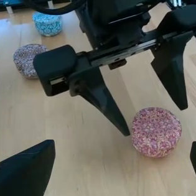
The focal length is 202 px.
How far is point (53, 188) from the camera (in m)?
0.25
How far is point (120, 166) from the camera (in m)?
0.27
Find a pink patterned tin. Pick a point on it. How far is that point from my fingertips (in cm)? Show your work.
Where the fingertips would meet: pixel (122, 149), depth ≈ 11.0 cm
Pink patterned tin: pixel (155, 131), depth ≈ 25.0 cm
Forward = object depth − fingertip depth = 25.0 − 11.0 = 14.0 cm
Right of the fingertips ≈ 5.5 cm
Down from the fingertips ≈ 0.3 cm
Total distance = √(forward² + right² + down²) = √(14.0² + 5.5² + 0.3²) = 15.0 cm
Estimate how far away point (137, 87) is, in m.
0.35
